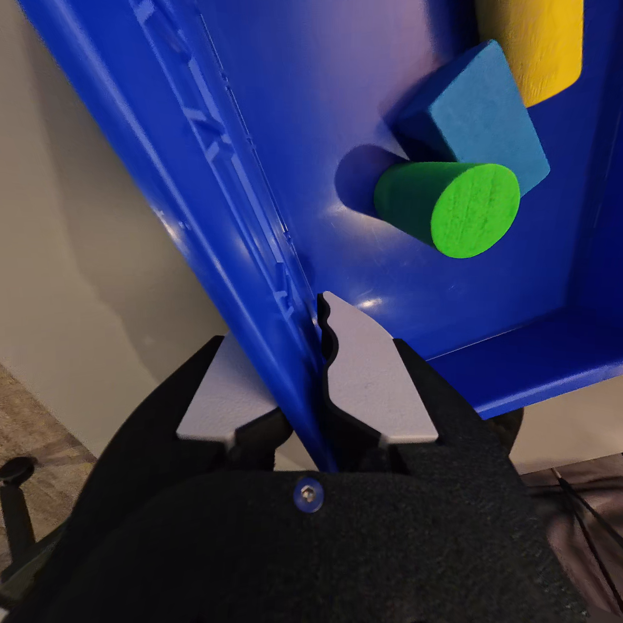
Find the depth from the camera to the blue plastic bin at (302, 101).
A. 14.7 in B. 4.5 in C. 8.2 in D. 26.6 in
B.

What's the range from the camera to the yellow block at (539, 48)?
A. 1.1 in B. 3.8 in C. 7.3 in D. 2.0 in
B.

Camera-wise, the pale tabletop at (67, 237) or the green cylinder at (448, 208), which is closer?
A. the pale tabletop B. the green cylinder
B.

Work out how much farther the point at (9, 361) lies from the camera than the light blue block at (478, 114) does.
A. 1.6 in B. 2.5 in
B.

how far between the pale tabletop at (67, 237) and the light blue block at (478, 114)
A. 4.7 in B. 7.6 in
B.

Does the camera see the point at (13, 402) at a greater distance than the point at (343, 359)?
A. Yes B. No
A.

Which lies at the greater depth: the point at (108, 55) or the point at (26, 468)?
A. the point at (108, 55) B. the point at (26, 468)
B.

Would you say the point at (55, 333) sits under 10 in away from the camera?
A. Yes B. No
A.

